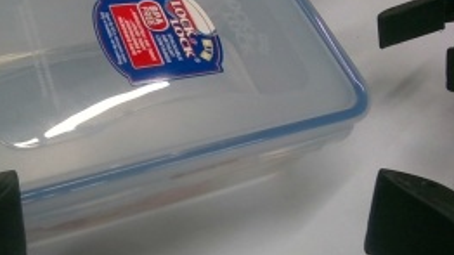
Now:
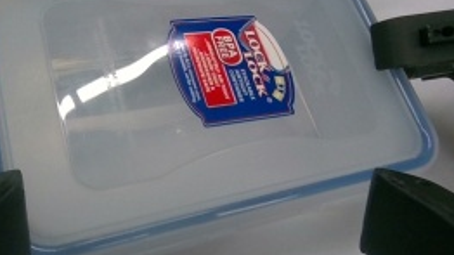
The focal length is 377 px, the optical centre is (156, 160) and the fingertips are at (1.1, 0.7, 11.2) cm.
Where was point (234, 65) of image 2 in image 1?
[161, 30]
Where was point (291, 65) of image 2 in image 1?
[219, 29]
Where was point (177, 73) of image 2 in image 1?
[103, 40]
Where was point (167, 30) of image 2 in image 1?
[92, 3]
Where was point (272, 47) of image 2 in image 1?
[199, 15]
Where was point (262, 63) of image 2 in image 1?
[189, 28]
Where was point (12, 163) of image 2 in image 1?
out of view
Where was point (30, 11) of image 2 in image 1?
out of view
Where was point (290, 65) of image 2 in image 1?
[217, 29]
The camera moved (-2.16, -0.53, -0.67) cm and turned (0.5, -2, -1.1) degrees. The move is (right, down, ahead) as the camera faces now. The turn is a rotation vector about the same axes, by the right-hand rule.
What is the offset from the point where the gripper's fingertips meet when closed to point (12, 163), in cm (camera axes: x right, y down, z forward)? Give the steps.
Match in image 1: out of view, so can't triangulate
Depth ≈ 11.4 cm
Right of the camera = (x - centre x) · depth / focal length = (12 - 156) · 11.4 / 377 = -4.4 cm
Down from the camera = (y - centre y) · depth / focal length = (163 - 160) · 11.4 / 377 = 0.1 cm
Offset = (right, down, depth) - fingertips = (-4.4, 0.1, 11.4) - (1.1, 0.7, 11.2) = (-5.5, -0.6, 0.2) cm
Between the fingers? no
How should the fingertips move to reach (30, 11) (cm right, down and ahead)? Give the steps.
Match in image 1: out of view, so can't triangulate
Depth ≈ 14.5 cm
Right of the camera = (x - centre x) · depth / focal length = (30 - 156) · 14.5 / 377 = -4.8 cm
Down from the camera = (y - centre y) · depth / focal length = (11 - 160) · 14.5 / 377 = -5.7 cm
Offset = (right, down, depth) - fingertips = (-4.8, -5.7, 14.5) - (1.1, 0.7, 11.2) = (-5.9, -6.4, 3.3) cm
Between the fingers? no
